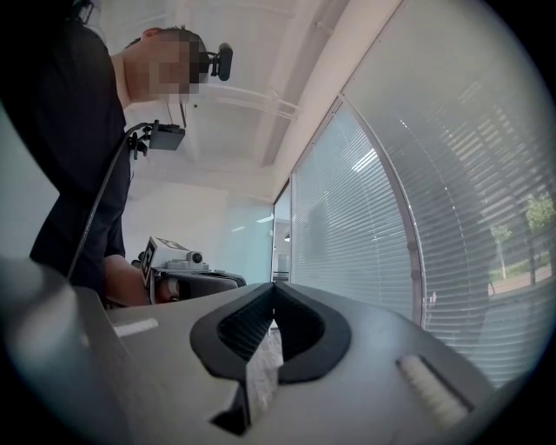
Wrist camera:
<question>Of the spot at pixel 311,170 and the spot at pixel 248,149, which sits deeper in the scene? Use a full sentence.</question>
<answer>Of the spot at pixel 311,170 and the spot at pixel 248,149, the one with the larger depth is the spot at pixel 248,149.</answer>
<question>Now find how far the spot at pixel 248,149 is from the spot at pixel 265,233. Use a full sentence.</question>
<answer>The estimated distance from the spot at pixel 248,149 to the spot at pixel 265,233 is 1.55 meters.</answer>
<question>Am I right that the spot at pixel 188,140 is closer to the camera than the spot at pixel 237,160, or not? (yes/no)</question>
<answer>Yes</answer>
